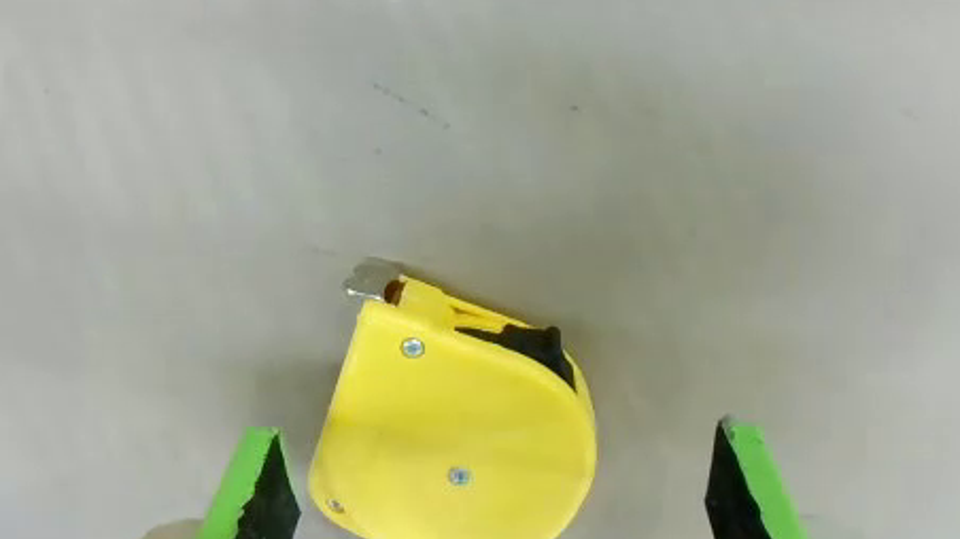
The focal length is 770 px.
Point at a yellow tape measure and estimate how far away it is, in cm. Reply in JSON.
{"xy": [455, 440], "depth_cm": 14.9}
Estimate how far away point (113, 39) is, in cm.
14.8
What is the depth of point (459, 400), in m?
0.147
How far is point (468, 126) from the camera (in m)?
0.151
